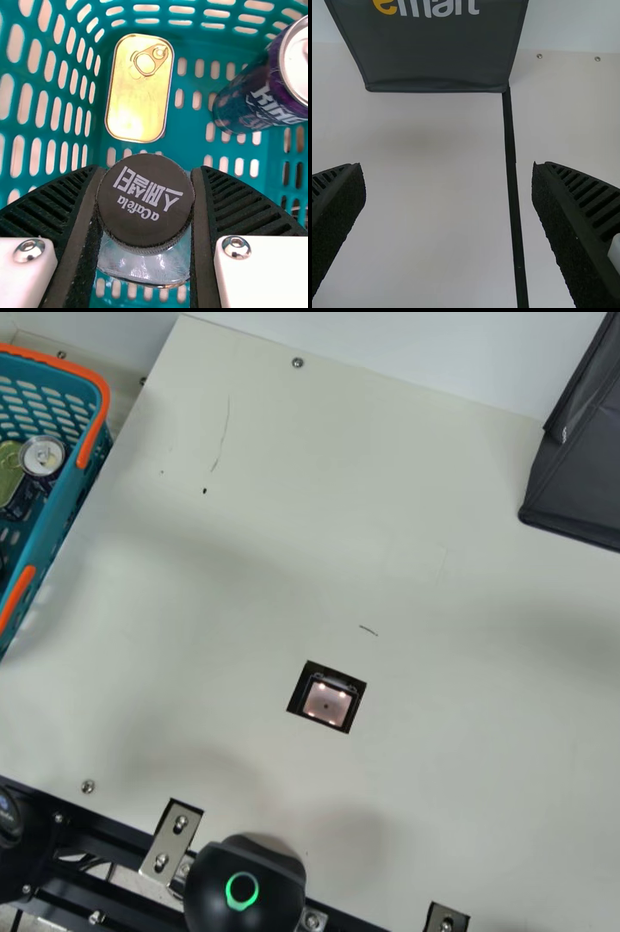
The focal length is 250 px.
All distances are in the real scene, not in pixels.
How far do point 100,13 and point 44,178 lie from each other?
0.157m

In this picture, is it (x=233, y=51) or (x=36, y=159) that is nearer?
(x=36, y=159)

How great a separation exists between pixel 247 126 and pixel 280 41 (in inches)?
3.52

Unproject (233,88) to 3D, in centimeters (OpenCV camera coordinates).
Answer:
(6.5, -5.3, 19.9)

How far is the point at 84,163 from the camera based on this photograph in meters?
0.251

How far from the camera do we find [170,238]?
93 mm

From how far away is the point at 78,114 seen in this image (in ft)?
0.764

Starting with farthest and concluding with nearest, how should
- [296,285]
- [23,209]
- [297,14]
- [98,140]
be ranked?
1. [98,140]
2. [297,14]
3. [23,209]
4. [296,285]

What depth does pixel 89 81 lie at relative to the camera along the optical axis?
249 millimetres

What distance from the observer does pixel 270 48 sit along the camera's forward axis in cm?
13.8

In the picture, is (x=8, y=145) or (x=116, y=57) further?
(x=116, y=57)

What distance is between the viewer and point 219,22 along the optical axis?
247 millimetres

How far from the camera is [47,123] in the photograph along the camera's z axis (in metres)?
0.188

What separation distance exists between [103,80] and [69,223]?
0.719ft

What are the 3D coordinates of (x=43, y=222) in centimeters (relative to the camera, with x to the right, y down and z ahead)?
(-3.8, 2.4, 8.8)

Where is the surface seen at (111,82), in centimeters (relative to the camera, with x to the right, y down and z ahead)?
(-3.9, -6.6, 23.3)

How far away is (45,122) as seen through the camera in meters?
0.185

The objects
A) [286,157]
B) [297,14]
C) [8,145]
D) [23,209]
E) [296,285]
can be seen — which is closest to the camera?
[296,285]

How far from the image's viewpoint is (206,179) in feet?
0.366

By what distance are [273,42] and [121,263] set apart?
143 mm

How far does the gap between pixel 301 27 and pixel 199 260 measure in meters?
0.135

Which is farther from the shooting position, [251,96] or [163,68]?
[163,68]

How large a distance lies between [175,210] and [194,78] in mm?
218
